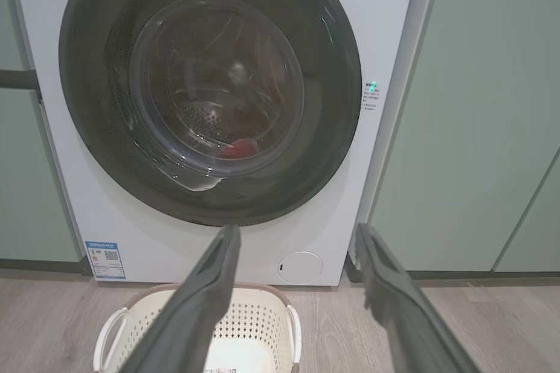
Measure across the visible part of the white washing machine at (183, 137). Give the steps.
Actual size ≈ 61.4 cm
Opposite edges: (51, 137), (375, 137)
Size in pixels = 375 − 51 = 324 px
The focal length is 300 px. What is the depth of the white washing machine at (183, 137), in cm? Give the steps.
Distance from the camera = focal length × actual size ÷ size in pixels = 300 × 61.4 ÷ 324 = 56.9 cm
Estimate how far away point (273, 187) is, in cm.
58.7
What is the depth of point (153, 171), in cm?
56.2
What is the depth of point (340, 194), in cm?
65.8
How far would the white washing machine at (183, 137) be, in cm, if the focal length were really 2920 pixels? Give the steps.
Distance from the camera = focal length × actual size ÷ size in pixels = 2920 × 61.4 ÷ 324 = 553.4 cm
